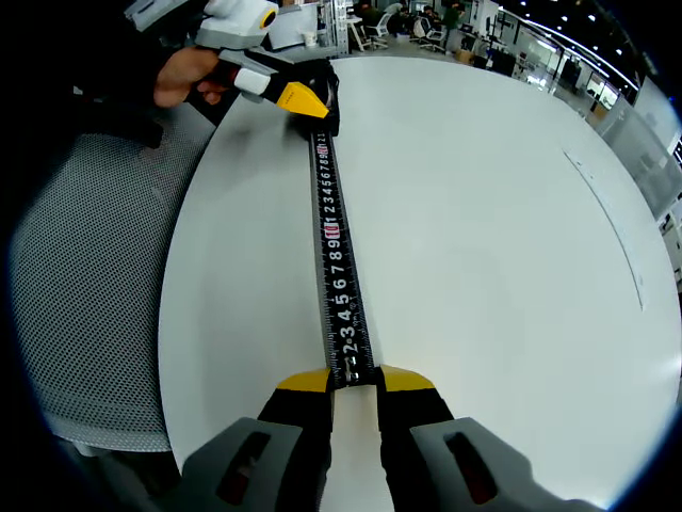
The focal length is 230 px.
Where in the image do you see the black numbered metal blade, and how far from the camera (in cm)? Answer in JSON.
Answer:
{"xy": [335, 240], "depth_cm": 14.8}

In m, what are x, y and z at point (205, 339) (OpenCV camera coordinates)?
(-0.108, 0.058, 0.138)

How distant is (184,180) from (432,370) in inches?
13.81

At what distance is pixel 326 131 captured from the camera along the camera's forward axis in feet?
0.687

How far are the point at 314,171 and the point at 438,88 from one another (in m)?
0.326

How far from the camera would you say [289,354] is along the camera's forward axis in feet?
0.436

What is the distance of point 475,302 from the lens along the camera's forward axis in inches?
5.48

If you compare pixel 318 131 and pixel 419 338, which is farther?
pixel 318 131

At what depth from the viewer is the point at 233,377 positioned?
127 mm

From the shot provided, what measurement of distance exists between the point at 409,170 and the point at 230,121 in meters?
0.303

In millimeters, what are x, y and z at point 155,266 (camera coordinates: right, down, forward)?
(-213, 4, 180)

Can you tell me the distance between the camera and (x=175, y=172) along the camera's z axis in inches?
8.73

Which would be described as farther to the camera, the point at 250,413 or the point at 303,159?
the point at 303,159

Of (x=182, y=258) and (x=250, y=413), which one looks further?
(x=182, y=258)

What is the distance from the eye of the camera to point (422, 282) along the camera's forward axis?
0.487 feet

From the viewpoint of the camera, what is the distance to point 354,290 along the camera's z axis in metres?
0.136

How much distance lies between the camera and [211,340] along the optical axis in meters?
0.138

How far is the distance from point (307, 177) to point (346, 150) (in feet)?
0.172
